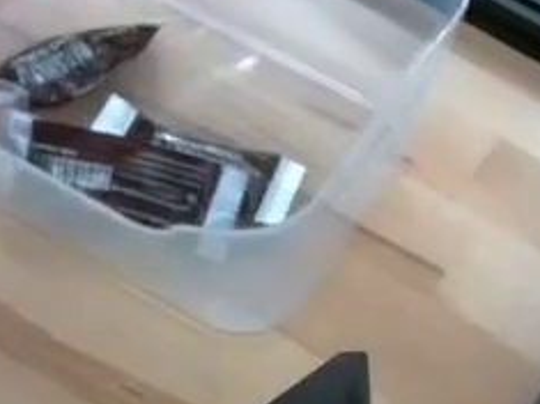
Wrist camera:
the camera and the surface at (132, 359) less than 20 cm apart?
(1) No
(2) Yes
(1) No
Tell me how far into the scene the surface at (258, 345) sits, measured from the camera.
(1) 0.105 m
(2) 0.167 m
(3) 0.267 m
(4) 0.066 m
(3) 0.267 m
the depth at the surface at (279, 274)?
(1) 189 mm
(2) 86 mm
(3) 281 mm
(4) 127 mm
(3) 281 mm
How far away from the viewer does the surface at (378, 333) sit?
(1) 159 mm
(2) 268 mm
(2) 268 mm
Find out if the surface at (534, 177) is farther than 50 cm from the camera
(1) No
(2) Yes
(1) No
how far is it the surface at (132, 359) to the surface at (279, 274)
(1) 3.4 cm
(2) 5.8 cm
(2) 5.8 cm
